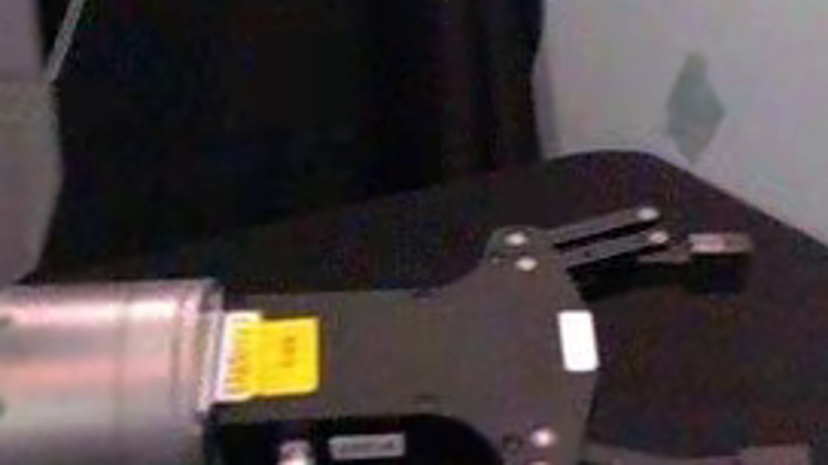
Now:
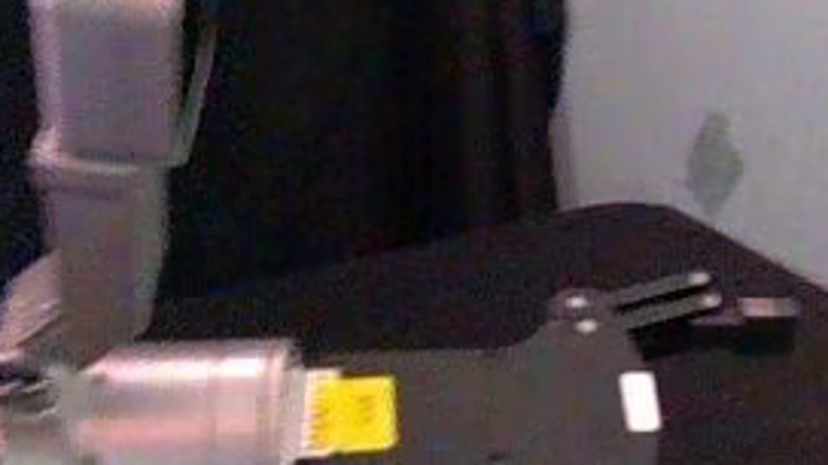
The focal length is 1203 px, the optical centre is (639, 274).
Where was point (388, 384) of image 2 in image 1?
[312, 325]
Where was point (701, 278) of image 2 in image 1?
[649, 213]
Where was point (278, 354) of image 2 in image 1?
[193, 294]
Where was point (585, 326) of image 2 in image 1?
[524, 264]
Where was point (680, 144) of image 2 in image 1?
[660, 89]
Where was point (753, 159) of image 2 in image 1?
[733, 102]
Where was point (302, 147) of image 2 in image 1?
[276, 100]
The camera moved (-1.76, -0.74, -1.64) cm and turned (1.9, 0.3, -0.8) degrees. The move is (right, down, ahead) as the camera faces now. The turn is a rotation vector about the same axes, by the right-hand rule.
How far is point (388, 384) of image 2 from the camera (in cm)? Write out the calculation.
In image 1: (312, 325)
Lens distortion: small
Corrected for the turn = (312, 325) rotated by (-1.9, -0.3, 0.8) degrees = (304, 361)
Parallax in x = 304 − 388 = -84 px
Pixels from centre = 304 − 639 = -335 px
Depth = (focal length × move right − pixels from centre × move ahead) / parallax = (1203 × (-1.76) − (-335) × (-1.64)) / (-84) = (-2117.28 − 549.4) / (-84) = -2666.68 / (-84) = 31.7 cm
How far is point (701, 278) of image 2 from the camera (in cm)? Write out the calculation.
In image 1: (649, 213)
Lens distortion: small
Corrected for the turn = (649, 213) rotated by (-1.9, -0.3, 0.8) degrees = (643, 253)
Parallax in x = 643 − 701 = -58 px
Pixels from centre = 643 − 639 = 4 px
Depth = (focal length × move right − pixels from centre × move ahead) / parallax = (1203 × (-1.76) − 4 × (-1.64)) / (-58) = (-2117.28 − (-6.56)) / (-58) = -2110.72 / (-58) = 36.4 cm
